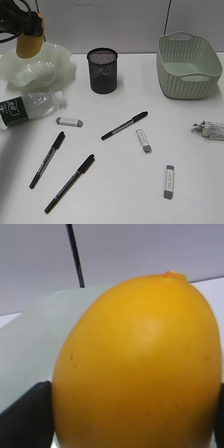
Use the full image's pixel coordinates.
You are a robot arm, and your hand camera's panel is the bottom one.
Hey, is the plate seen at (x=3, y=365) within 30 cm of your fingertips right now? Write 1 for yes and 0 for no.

1

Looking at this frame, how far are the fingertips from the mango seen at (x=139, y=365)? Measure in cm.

4.0 cm

